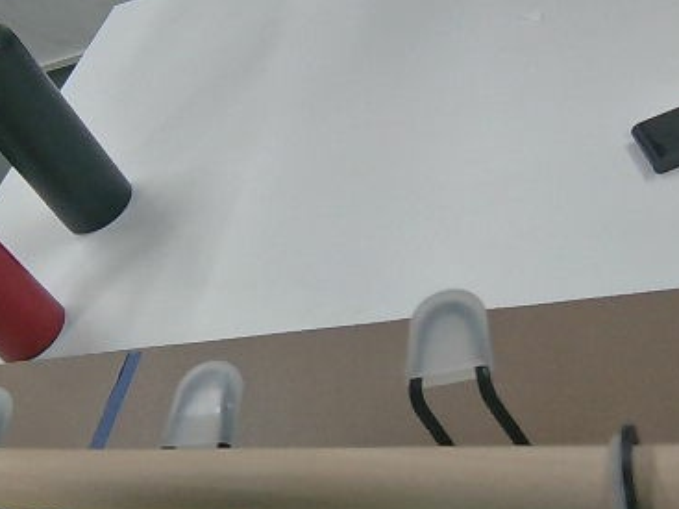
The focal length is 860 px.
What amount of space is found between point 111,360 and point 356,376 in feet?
0.54

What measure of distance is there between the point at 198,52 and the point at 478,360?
85.5 centimetres

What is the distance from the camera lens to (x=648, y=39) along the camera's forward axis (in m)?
0.69

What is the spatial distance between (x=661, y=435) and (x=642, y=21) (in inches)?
18.41

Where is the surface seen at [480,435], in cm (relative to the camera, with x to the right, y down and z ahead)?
(6.2, 7.9, 37.0)

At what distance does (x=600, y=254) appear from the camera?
55.1cm

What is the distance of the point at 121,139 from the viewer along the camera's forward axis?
920 mm

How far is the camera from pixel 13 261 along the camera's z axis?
701 mm

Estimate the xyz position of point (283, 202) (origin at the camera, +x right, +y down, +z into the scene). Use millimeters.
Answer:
(-46, -43, 727)

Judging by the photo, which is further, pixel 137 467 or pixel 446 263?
pixel 446 263

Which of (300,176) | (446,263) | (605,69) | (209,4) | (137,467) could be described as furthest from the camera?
(209,4)

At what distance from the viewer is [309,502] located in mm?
171

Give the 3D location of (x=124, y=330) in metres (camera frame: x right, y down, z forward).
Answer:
(-0.171, 0.061, 0.692)

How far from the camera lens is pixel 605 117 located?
0.64 m

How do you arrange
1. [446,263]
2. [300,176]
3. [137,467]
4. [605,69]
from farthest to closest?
[300,176], [605,69], [446,263], [137,467]

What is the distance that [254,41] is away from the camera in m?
0.96

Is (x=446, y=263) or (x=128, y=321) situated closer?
(x=446, y=263)

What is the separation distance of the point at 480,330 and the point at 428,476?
55mm

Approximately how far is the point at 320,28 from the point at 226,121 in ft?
0.50

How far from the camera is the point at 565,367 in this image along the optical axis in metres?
0.38

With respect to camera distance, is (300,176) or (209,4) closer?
(300,176)

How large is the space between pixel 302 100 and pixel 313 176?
0.403ft

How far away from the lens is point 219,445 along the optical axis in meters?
0.21
